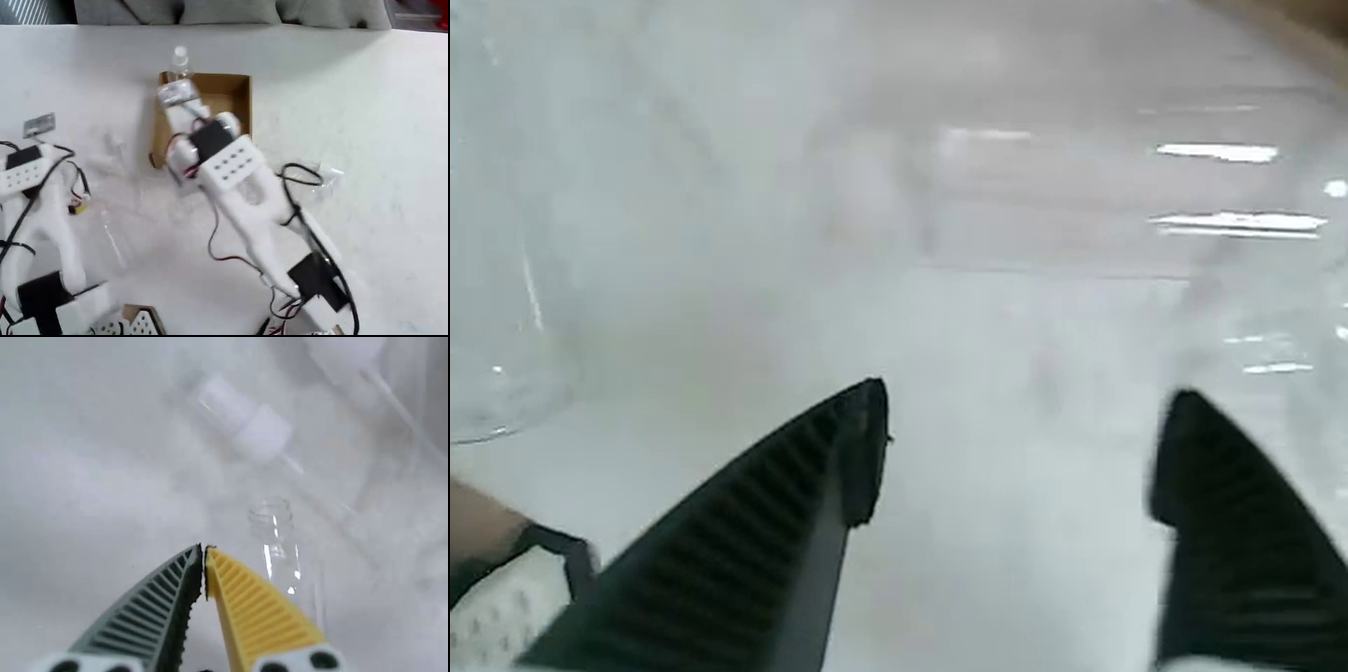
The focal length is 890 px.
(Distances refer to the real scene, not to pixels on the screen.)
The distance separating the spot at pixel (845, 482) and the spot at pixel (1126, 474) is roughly 13.7cm.
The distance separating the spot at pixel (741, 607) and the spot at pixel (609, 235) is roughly 16.0cm.
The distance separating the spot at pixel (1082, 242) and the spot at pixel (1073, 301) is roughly 1.6cm.
